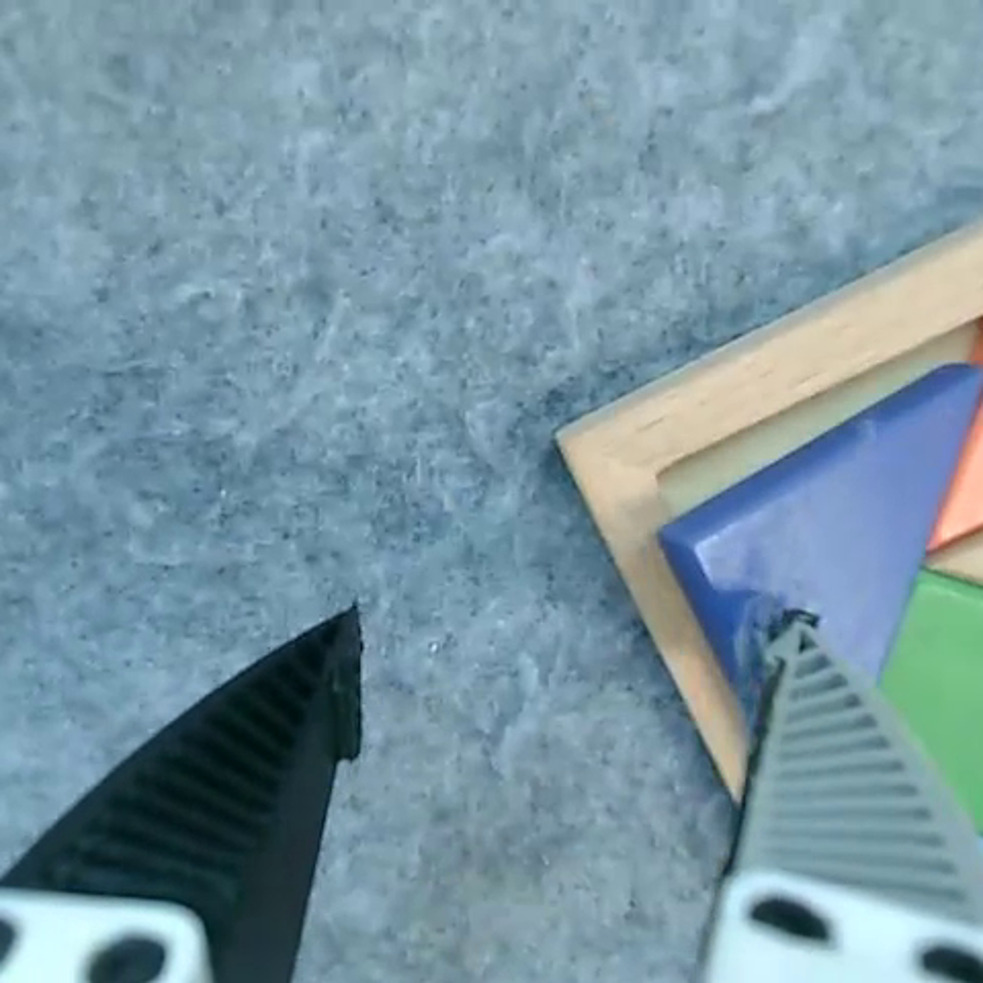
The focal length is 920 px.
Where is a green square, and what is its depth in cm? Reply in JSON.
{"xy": [979, 666], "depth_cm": 12.8}
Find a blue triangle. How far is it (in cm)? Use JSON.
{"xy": [824, 531], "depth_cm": 12.1}
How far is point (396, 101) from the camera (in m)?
0.120
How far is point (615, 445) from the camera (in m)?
0.124
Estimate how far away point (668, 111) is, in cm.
12.0
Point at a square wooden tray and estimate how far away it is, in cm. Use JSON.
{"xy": [820, 363], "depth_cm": 12.0}
